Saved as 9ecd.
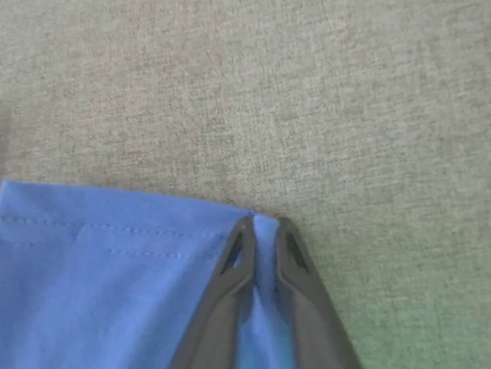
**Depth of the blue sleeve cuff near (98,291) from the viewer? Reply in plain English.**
Estimated at 11.2 centimetres.

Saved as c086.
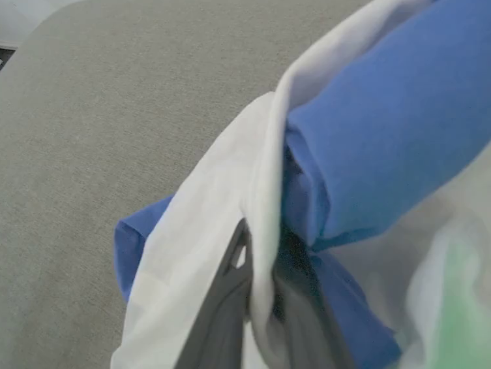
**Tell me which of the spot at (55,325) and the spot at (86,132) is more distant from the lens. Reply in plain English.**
The spot at (86,132) is deeper.

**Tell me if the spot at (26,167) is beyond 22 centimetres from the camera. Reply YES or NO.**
YES

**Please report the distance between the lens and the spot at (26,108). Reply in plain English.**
Its depth is about 37.7 centimetres.

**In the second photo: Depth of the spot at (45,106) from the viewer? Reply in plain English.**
Around 36.4 centimetres.

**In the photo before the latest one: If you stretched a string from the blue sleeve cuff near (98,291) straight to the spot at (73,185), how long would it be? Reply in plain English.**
3.8 centimetres or so.

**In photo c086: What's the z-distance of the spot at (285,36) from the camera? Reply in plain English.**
About 28.4 centimetres.

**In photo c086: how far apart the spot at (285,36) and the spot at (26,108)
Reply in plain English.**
I get 30.4 centimetres.

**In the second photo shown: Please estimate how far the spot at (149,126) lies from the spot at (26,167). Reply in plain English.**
Just about 14.3 centimetres.

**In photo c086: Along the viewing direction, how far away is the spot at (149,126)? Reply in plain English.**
Depth: 28.7 centimetres.

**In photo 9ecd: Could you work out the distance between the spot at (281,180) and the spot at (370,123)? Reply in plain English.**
Close to 3.3 centimetres.

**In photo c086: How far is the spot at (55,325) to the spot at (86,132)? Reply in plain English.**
17.1 centimetres or so.

